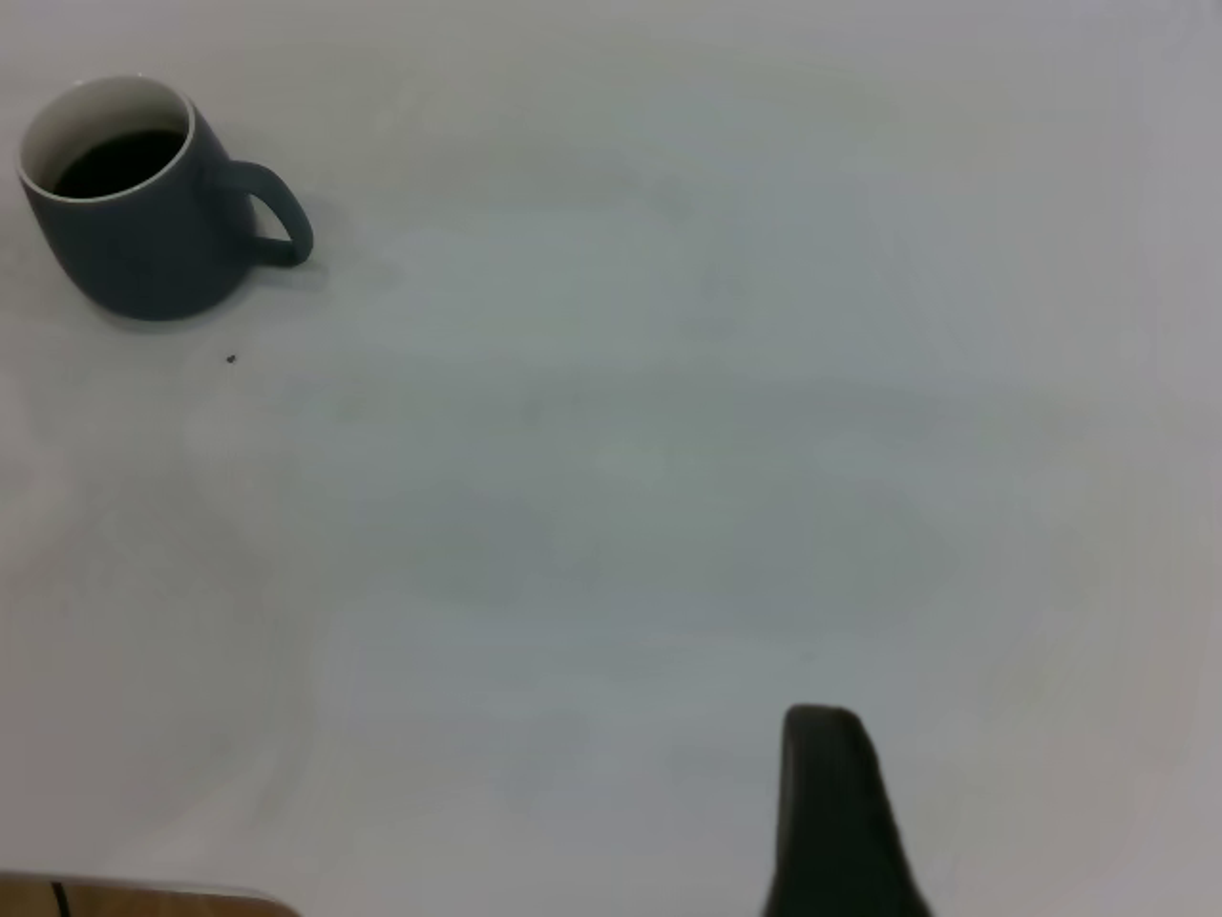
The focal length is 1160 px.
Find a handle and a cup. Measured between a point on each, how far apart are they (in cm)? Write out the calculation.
Handle: pixel (239, 176), depth ≈ 54.6 cm
Cup: pixel (155, 249), depth ≈ 54.2 cm
Difference in the image plane ≈ 5.1 cm
Depth difference = 54.6 − 54.2 = 0.4 cm
Total distance = √(difference in the image plane² + depth difference²) = √(5.1² + 0.4²) = 5.1 cm
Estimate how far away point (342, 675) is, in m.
0.486
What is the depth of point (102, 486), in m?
0.530
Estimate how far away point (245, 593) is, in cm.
50.5
